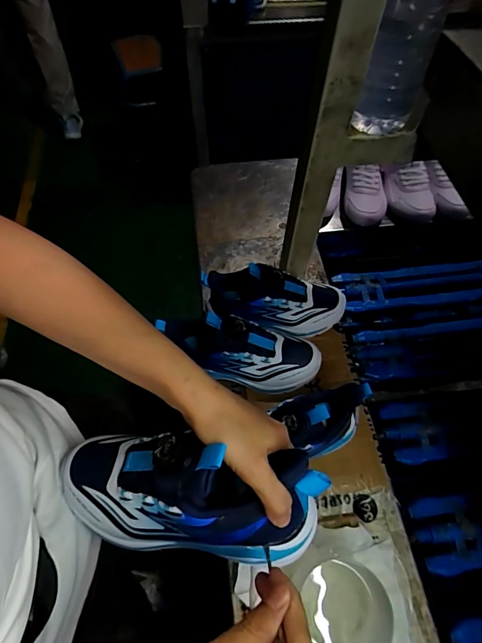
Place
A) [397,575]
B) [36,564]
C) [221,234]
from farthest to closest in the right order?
1. [221,234]
2. [397,575]
3. [36,564]

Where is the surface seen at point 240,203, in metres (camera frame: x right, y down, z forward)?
(-0.001, -0.257, 0.804)

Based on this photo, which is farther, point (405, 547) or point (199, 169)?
point (199, 169)

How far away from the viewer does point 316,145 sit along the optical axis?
41.9 centimetres

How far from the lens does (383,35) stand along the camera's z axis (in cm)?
34.1

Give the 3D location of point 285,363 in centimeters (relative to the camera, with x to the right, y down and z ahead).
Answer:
(6.5, 6.2, 54.1)

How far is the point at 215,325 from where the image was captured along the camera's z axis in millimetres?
499

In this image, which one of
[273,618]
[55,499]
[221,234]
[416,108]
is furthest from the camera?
[221,234]

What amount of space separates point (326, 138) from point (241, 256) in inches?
13.37

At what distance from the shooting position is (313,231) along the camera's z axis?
0.538 m

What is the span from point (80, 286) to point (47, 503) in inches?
7.64

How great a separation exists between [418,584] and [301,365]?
1.007 feet

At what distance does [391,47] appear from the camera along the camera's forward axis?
351 millimetres

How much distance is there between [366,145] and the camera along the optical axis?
43.1 centimetres

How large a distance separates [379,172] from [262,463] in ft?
2.282

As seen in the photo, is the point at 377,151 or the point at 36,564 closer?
the point at 36,564

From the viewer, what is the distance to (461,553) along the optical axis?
20.13 inches

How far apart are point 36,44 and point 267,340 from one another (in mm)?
2198

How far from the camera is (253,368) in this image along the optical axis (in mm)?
533

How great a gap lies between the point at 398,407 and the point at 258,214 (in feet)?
1.523

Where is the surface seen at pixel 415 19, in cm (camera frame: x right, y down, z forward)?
(15.8, -27.2, 33.2)

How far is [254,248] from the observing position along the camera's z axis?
732 mm

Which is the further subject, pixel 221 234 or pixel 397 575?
pixel 221 234
